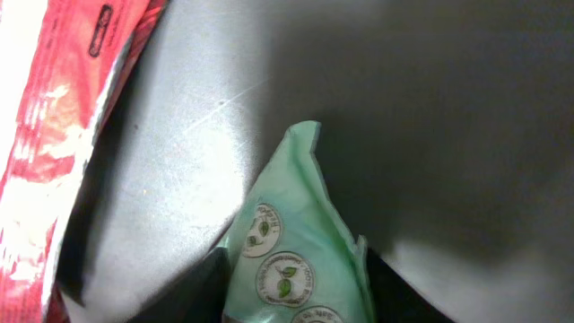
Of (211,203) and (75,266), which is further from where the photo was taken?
(75,266)

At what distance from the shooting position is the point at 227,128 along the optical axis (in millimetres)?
100

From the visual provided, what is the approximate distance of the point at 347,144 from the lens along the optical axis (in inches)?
3.77

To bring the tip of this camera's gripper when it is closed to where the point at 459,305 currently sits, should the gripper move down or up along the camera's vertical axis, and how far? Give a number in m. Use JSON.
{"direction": "down", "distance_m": 0.020}

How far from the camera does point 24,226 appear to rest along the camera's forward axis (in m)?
0.092

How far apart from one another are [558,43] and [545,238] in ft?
0.199

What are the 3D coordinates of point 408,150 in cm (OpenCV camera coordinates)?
(3.8, -0.4, 9.3)

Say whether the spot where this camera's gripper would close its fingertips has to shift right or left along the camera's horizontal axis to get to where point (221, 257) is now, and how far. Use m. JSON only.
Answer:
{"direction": "left", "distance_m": 0.019}

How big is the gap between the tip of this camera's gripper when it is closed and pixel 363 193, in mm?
35

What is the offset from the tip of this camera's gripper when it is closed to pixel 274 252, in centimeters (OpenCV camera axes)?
(-0.3, -1.1, -2.2)

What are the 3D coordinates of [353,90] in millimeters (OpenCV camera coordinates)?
(20, -22, 91)

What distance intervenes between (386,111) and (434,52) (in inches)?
0.84

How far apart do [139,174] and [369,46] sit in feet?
0.307

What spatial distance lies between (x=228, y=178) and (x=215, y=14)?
54 mm

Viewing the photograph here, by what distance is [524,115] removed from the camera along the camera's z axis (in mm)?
85

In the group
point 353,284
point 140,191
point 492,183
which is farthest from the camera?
point 140,191

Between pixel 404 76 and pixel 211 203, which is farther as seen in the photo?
pixel 211 203

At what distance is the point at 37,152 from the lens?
84mm

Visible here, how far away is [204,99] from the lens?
9.8 centimetres

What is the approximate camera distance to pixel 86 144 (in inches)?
3.37

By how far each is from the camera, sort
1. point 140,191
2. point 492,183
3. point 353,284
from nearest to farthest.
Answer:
point 353,284, point 492,183, point 140,191

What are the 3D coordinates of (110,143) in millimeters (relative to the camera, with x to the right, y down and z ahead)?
(-67, -7, 108)

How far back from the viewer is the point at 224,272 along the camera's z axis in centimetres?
8.4

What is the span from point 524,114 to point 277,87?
7.5 centimetres

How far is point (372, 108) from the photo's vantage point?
0.300ft

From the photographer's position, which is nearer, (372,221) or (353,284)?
(353,284)

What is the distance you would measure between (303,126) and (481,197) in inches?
2.46
